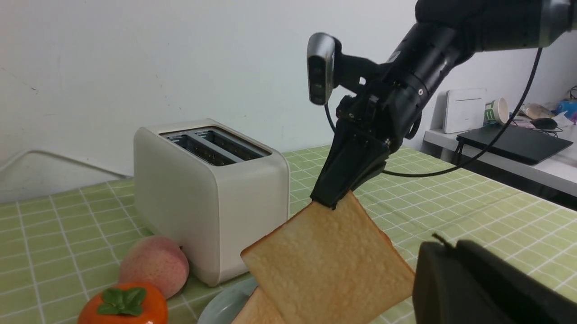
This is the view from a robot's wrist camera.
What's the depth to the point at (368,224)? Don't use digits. Three hundred sixty-one millimetres
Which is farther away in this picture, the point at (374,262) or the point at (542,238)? The point at (542,238)
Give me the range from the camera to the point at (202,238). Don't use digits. Four hundred seventy-nine millimetres
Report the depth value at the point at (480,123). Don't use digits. One thousand four hundred forty millimetres
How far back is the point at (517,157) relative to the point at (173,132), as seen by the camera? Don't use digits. Six hundred twenty-one millimetres
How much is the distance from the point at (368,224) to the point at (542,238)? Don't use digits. Five hundred forty-seven millimetres
